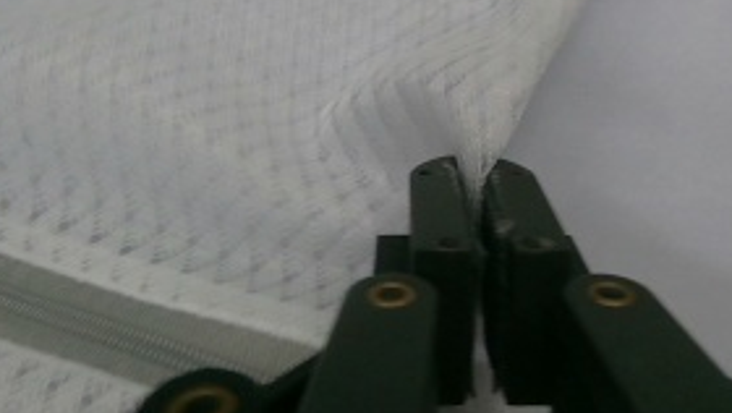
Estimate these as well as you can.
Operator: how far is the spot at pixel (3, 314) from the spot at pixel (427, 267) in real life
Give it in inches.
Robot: 3.9 inches
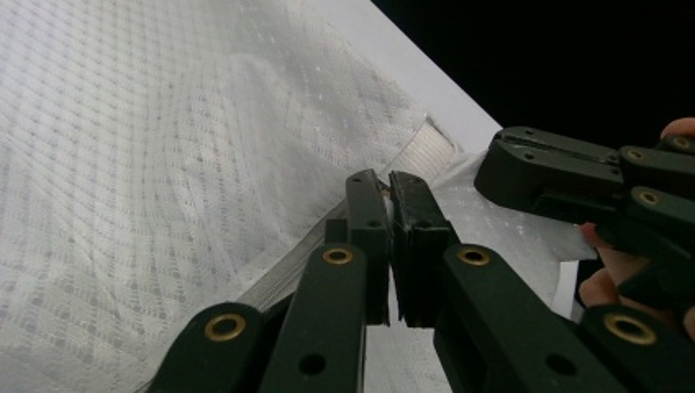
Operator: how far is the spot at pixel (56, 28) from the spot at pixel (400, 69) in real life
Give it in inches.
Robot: 9.7 inches
